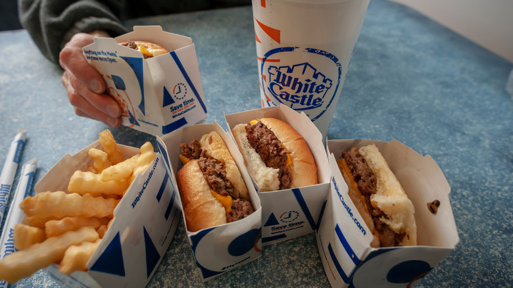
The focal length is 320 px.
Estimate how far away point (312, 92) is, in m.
0.23
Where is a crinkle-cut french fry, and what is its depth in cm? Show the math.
Pixel: (67, 206)
Edge pixels: (20, 204), (114, 207)
Apparent span = sqrt((114 - 20)**2 + (207 - 204)**2) = 94 px
Real span ~ 5.0 cm
Depth = focal length * real span / apparent span = 320 * 5.0 / 94 = 17.0 cm
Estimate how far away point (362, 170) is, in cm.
20.8
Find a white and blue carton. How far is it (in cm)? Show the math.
Pixel: (224, 236)
Edge pixels: (189, 127), (236, 266)
Apparent span = sqrt((236 - 189)**2 + (266 - 127)**2) = 147 px
Real span ~ 8.7 cm
Depth = focal length * real span / apparent span = 320 * 8.7 / 147 = 18.9 cm
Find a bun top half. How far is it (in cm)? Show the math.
Pixel: (391, 197)
Edge pixels: (367, 146), (412, 244)
Apparent span = sqrt((412 - 367)**2 + (244 - 146)**2) = 108 px
Real span ~ 6.3 cm
Depth = focal length * real span / apparent span = 320 * 6.3 / 108 = 18.7 cm
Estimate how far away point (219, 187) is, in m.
0.20
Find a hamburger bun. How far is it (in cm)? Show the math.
Pixel: (379, 198)
Edge pixels: (353, 148), (406, 245)
Apparent span = sqrt((406 - 353)**2 + (245 - 148)**2) = 111 px
Real span ~ 6.7 cm
Depth = focal length * real span / apparent span = 320 * 6.7 / 111 = 19.3 cm
